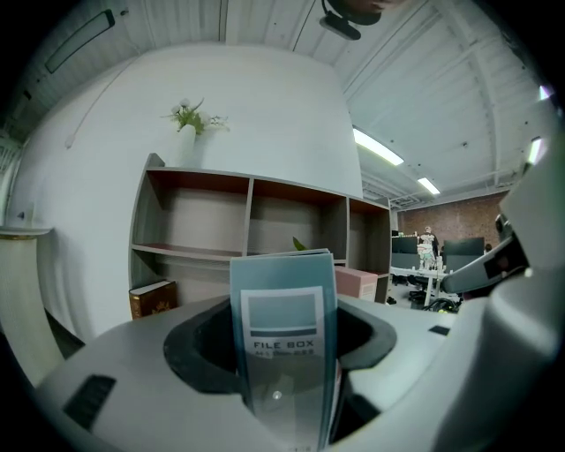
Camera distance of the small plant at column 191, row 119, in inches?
Approximately 13.5in.

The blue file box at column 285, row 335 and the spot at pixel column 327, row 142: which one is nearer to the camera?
The nearer one is the blue file box at column 285, row 335.

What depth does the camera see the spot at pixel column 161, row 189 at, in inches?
The spot at pixel column 161, row 189 sits about 13.7in away.

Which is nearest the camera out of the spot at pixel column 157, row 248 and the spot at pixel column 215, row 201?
It looks like the spot at pixel column 157, row 248 is nearer.

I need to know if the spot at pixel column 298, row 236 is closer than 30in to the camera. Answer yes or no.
Yes

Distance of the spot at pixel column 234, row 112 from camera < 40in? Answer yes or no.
Yes

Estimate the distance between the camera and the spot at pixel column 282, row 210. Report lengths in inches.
That's 19.4in.

